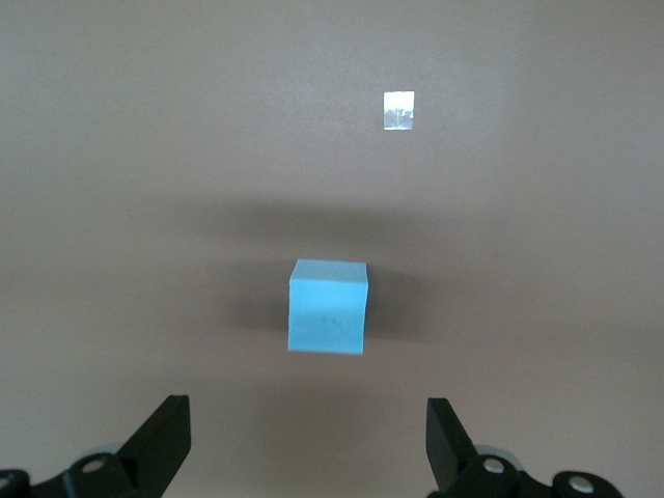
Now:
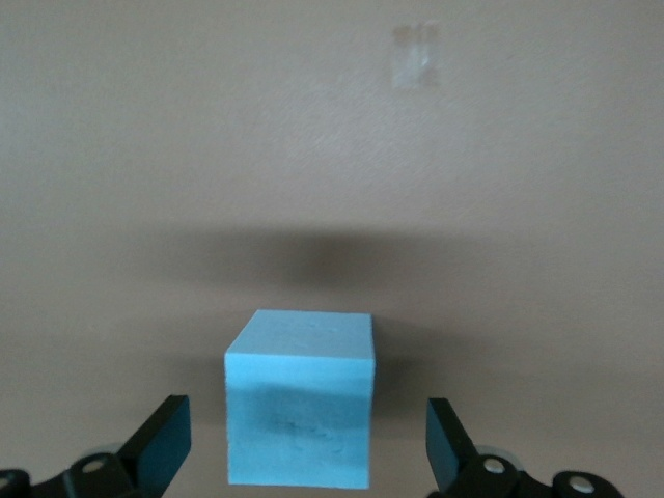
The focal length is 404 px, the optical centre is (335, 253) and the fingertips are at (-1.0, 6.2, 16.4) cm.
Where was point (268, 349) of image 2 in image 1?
[309, 273]
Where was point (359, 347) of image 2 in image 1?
[360, 277]
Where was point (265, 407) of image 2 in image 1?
[309, 307]
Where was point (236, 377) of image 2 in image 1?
[295, 291]
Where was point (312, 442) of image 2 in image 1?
[334, 327]
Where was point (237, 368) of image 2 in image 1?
[296, 286]
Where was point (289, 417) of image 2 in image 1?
[322, 314]
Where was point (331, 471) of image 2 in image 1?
[343, 343]
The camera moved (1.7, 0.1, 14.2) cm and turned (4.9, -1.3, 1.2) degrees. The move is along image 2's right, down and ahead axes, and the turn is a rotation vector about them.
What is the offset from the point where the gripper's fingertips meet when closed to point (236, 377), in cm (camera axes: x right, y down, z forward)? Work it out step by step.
Same point in image 1: (295, 291)
Lens distortion: small
With the camera's turn undone = (295, 291) rotated by (-4.9, 1.3, -1.2) degrees = (305, 327)
Disparity in x = 305 − 236 = 69 px
Pixels from centre = 305 − 335 = -30 px
Depth = (focal length × move right − pixels from centre × move ahead) / disparity = (404 × 1.7 − (-30) × 14.2) / 69 = (686.8 − (-426)) / 69 = 1112.8 / 69 = 16.1 cm
Right of the camera = (x − centre x) × depth / focal length = (236 − 335) × 16.1 / 404 = -3.9 cm
Down from the camera = (y − centre y) × depth / focal length = (377 − 253) × 16.1 / 404 = 4.9 cm
From the fingertips = (right, down, depth) − fingertips = (-3.9, 4.9, 16.1) − (-1.0, 6.2, 16.4) = (-2.9, -1.3, -0.3) cm
Between the fingers? maybe
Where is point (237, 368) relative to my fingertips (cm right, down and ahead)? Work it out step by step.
Same point in image 1: (296, 286)
Lens distortion: small
With the camera's turn undone = (296, 286) rotated by (-4.9, 1.3, -1.2) degrees = (306, 322)
Disparity in x = 306 − 237 = 69 px
Pixels from centre = 306 − 335 = -29 px
Depth = (focal length × move right − pixels from centre × move ahead) / disparity = (404 × 1.7 − (-29) × 14.2) / 69 = (686.8 − (-411.8)) / 69 = 1098.6 / 69 = 15.9 cm
Right of the camera = (x − centre x) × depth / focal length = (237 − 335) × 15.9 / 404 = -3.9 cm
Down from the camera = (y − centre y) × depth / focal length = (368 − 253) × 15.9 / 404 = 4.5 cm
From the fingertips = (right, down, depth) − fingertips = (-3.9, 4.5, 15.9) − (-1.0, 6.2, 16.4) = (-2.9, -1.7, -0.5) cm
Between the fingers? maybe
